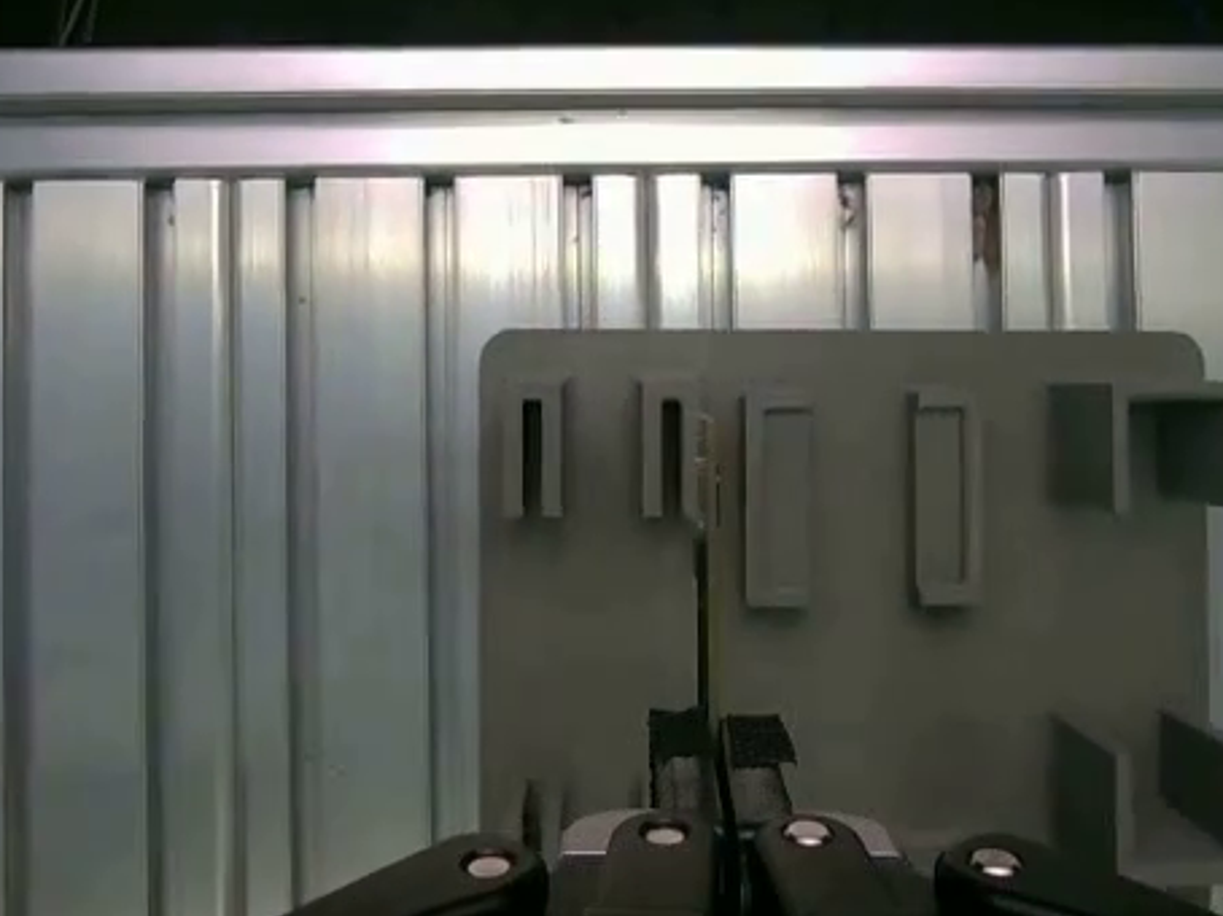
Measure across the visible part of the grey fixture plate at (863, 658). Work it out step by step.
Real size: about 20.5 cm
Edges: (484, 604), (1206, 610)
Size in pixels = sqrt((1206 - 484)^2 + (610 - 604)^2) = 722 px
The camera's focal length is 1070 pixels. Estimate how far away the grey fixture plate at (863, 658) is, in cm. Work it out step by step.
Depth = focal length * real size / size in pixels = 1070 * 20.5 / 722 = 30.4 cm
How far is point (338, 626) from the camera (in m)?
0.301
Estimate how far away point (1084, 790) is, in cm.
28.0
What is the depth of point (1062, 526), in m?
0.302
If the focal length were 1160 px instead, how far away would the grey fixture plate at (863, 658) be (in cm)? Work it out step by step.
Depth = focal length * real size / size in pixels = 1160 * 20.5 / 722 = 32.9 cm
